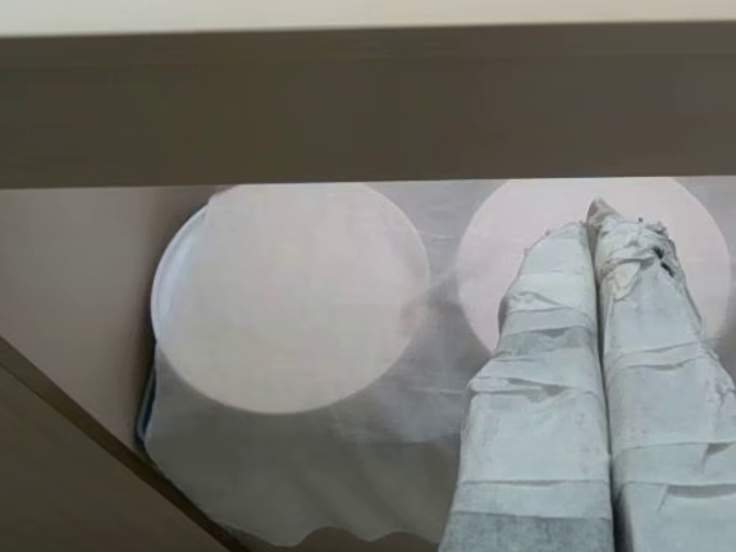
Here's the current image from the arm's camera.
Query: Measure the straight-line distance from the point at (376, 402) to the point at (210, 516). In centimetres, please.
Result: approx. 27.8 cm
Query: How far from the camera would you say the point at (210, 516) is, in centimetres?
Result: approx. 86.6 cm
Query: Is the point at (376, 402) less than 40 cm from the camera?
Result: no
